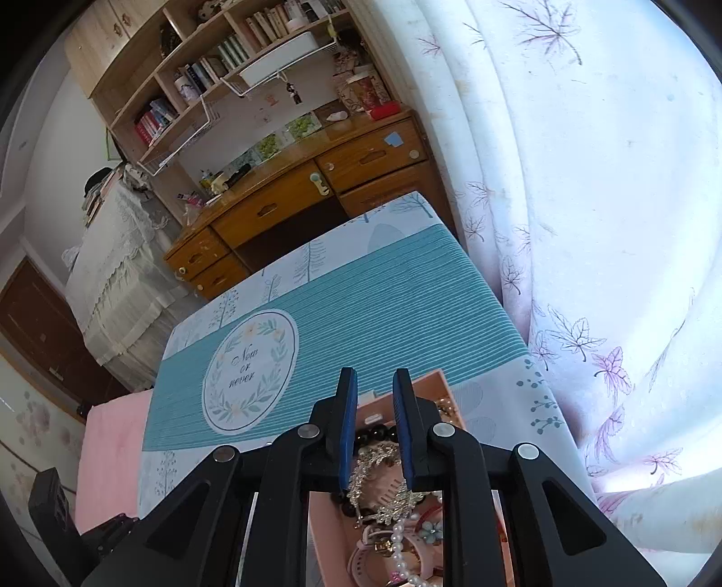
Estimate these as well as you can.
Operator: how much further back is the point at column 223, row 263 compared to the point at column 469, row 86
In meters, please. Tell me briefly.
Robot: Estimated 0.789 meters.
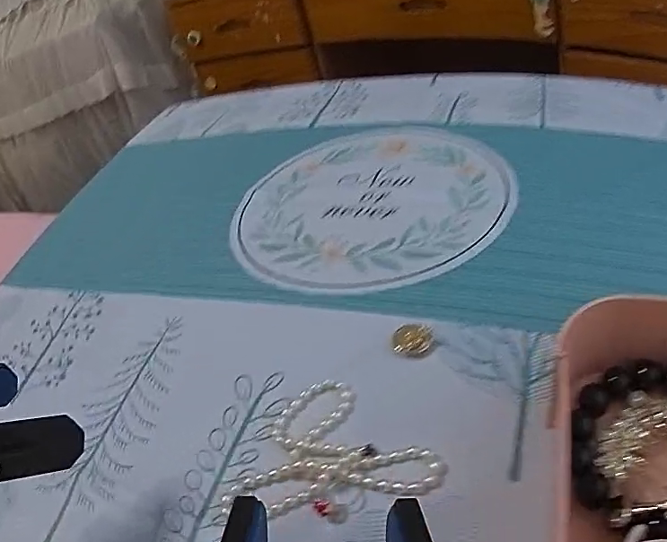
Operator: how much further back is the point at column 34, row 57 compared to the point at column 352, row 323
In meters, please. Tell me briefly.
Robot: Estimated 0.989 meters.
